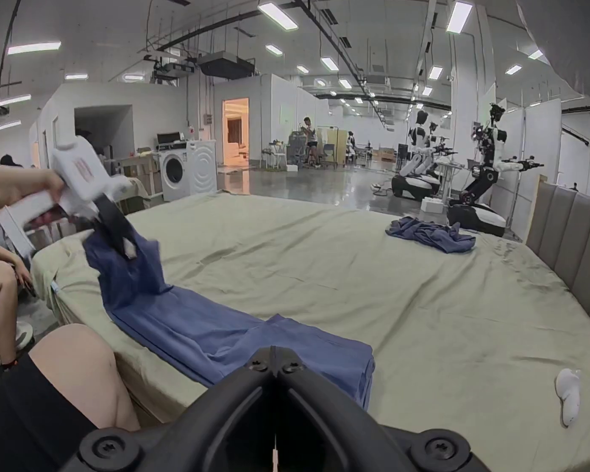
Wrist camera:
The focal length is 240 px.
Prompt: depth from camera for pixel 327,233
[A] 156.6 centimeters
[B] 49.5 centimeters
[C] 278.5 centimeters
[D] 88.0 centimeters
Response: [D]

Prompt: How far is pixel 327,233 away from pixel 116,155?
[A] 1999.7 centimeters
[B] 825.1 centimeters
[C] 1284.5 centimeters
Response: [B]

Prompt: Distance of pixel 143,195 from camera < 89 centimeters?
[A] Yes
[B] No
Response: [B]

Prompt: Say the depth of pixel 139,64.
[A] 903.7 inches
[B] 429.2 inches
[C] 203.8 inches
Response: [C]

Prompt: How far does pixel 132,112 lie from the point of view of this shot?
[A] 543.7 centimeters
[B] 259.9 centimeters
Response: [A]

